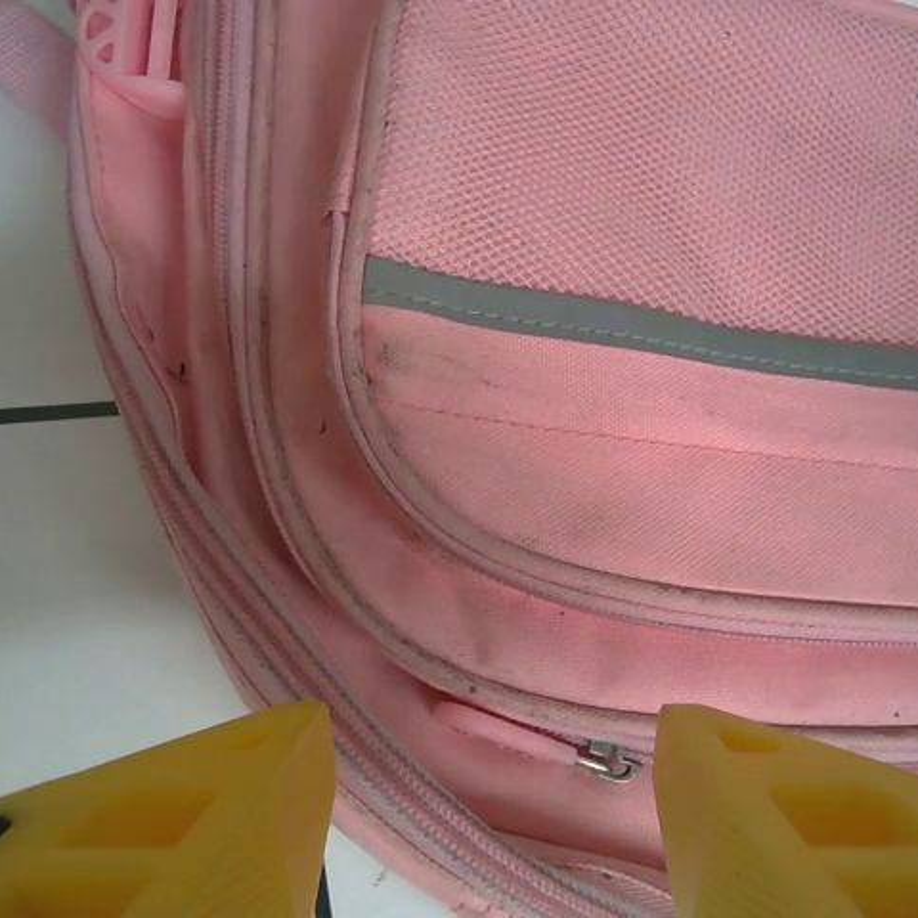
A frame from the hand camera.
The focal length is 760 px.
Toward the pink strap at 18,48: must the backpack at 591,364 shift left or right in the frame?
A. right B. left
B
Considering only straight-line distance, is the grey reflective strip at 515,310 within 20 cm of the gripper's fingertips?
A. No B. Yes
B
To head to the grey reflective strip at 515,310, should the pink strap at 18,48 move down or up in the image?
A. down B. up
A
